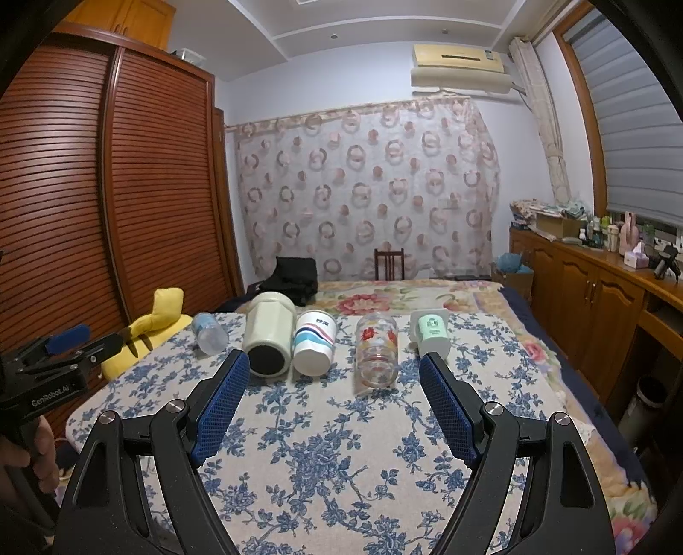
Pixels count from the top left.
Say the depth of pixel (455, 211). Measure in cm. about 191 cm
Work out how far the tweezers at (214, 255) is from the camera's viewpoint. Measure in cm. not in view
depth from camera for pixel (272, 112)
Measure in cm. about 198 cm
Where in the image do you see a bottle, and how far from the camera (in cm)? (209, 333), 41 cm
